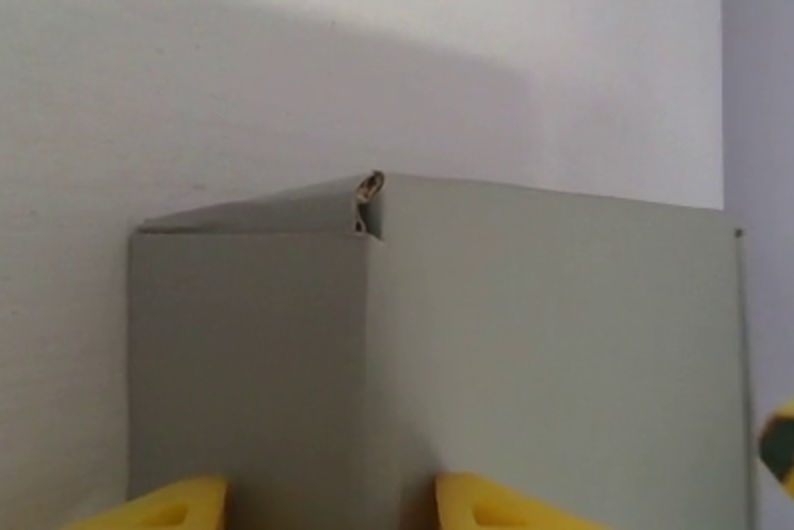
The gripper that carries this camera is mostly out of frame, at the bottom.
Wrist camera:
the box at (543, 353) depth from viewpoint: 0.10 meters.
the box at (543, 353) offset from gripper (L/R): 0.03 meters to the right.
